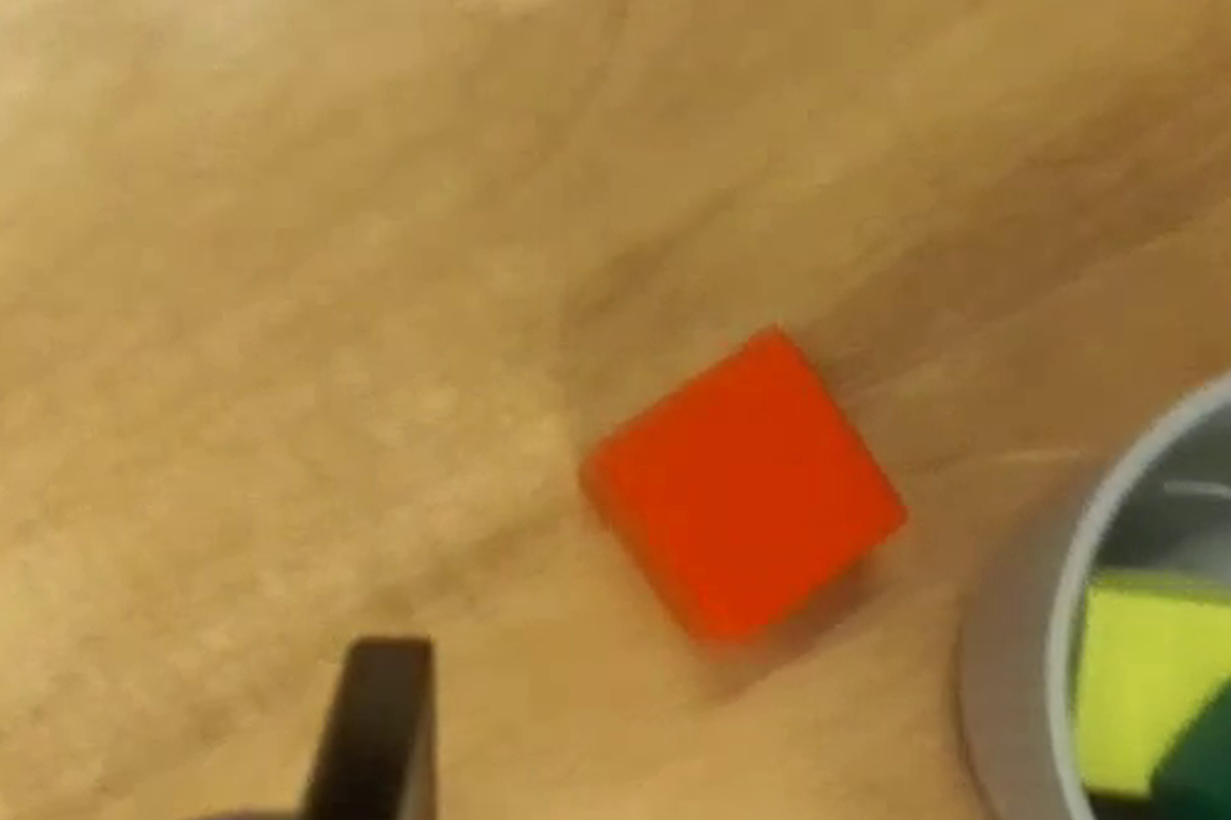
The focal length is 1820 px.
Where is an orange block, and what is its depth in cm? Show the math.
Pixel: (739, 489)
Endpoints: (641, 565), (847, 423)
Size in the image = √((847 − 641)² + (565 − 423)²) = 250 px
Actual size ≈ 3.5 cm
Distance = focal length × actual size ÷ size in the image = 1820 × 3.5 ÷ 250 = 25.5 cm
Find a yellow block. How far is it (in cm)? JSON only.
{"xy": [1180, 637], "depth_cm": 25.1}
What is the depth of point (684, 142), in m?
0.284
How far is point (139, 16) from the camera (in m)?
0.277
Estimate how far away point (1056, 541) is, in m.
0.235
